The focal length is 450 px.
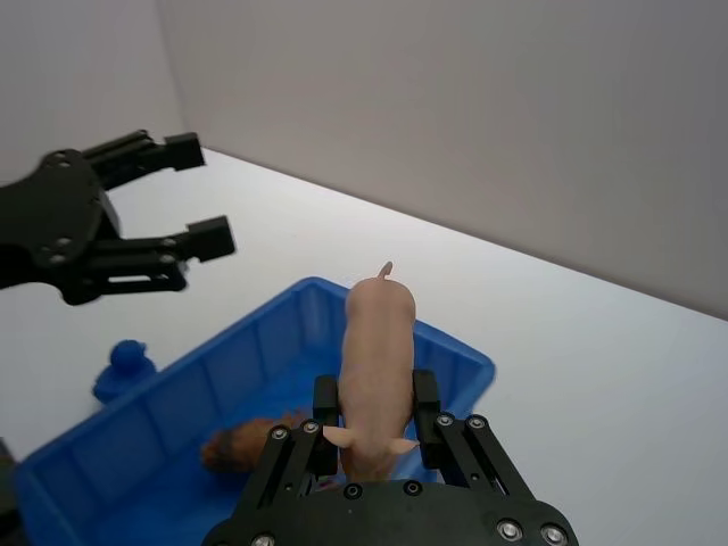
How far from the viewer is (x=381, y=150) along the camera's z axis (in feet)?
2.040

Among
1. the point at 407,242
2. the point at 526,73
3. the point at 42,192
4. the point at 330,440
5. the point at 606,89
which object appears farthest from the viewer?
the point at 407,242

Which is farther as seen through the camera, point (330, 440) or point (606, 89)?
point (606, 89)

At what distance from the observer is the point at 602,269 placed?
502 millimetres

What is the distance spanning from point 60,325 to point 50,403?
0.108m

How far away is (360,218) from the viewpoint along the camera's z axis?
622 mm

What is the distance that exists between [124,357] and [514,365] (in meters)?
0.329

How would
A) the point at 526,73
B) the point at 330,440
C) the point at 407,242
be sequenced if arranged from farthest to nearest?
1. the point at 407,242
2. the point at 526,73
3. the point at 330,440

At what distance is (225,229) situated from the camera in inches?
8.10

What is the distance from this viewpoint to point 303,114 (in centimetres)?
68.1

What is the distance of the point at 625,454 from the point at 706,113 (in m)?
0.295

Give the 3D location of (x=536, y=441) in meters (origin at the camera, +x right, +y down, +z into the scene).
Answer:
(0.131, 0.126, 0.334)

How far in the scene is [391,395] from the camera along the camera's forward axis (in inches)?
6.24

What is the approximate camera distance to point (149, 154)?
0.244 m

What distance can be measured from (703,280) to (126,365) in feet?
1.773

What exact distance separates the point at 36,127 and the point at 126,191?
179 mm

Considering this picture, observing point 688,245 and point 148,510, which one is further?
point 688,245

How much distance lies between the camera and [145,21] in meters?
0.766

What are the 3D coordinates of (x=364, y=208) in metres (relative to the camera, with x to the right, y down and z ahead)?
(0.004, -0.094, 0.646)

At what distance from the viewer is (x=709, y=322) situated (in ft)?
1.422

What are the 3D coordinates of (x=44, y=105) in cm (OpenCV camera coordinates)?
(-50.9, -27.1, 71.2)

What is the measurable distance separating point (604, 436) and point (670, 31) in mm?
336

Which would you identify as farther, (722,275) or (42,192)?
(722,275)
